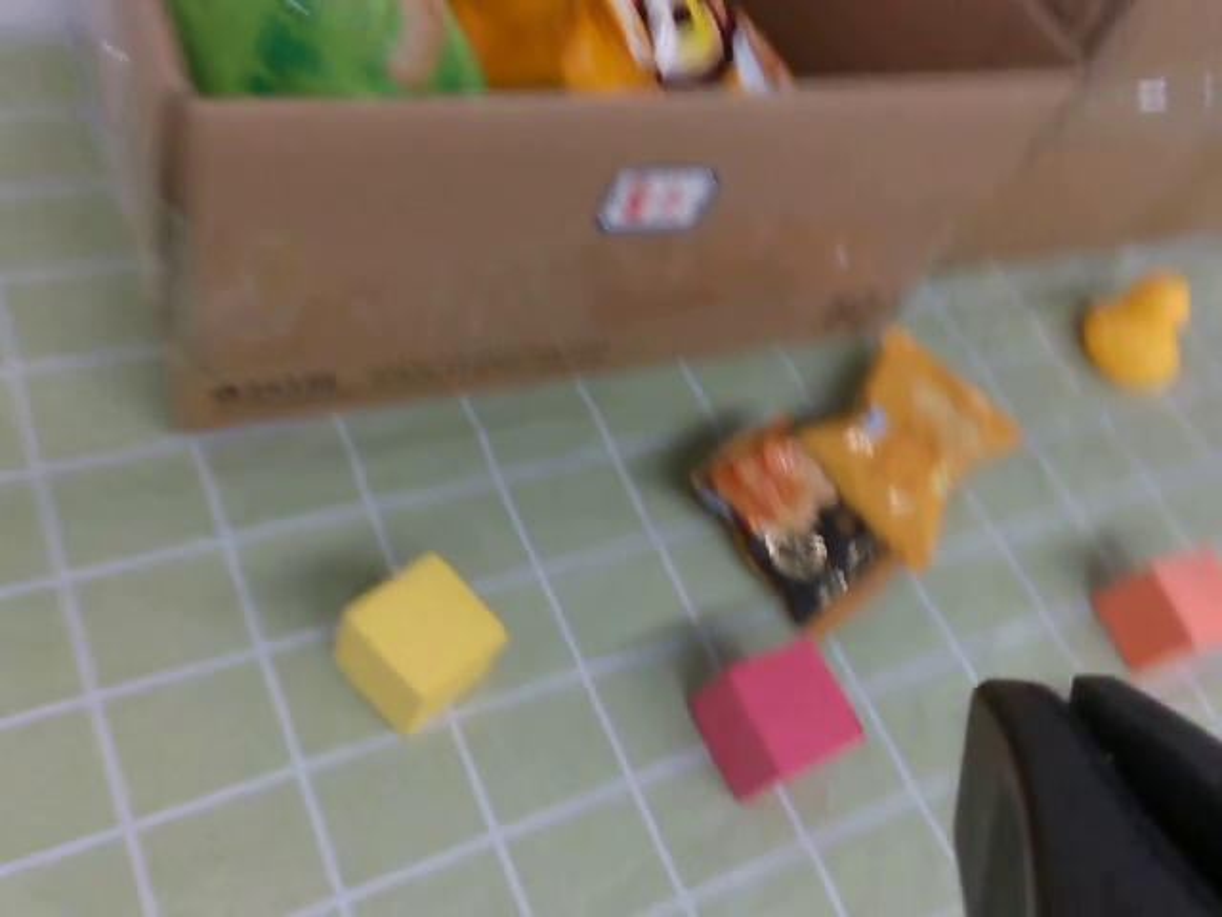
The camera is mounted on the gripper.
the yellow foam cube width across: 0.05 m.
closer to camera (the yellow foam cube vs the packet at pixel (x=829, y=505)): The yellow foam cube.
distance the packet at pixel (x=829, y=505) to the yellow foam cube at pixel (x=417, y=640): 0.18 m.
